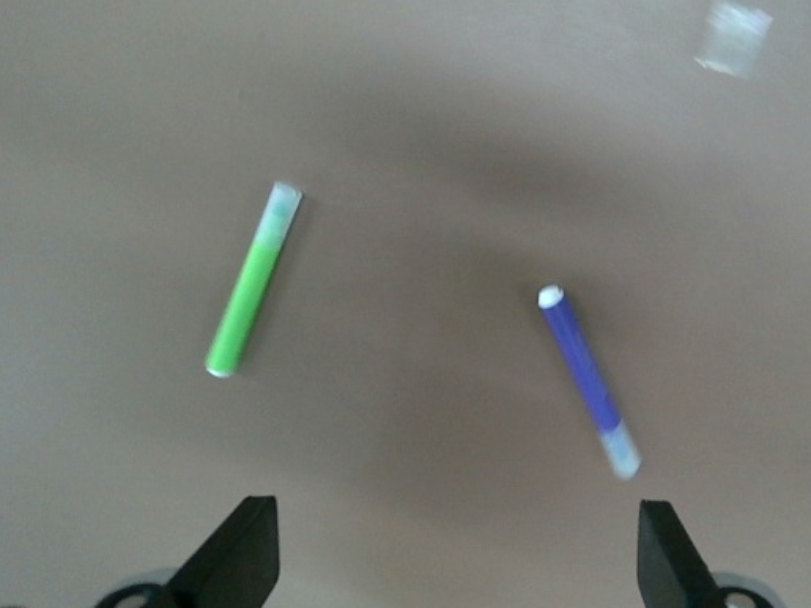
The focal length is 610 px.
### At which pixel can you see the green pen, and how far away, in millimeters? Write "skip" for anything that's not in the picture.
252,281, 359 mm

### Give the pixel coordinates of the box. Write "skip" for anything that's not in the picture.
skip

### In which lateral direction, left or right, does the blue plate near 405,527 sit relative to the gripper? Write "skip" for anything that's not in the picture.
skip

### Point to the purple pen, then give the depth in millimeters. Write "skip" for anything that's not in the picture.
588,380, 358 mm

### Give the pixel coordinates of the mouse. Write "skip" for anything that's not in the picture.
skip

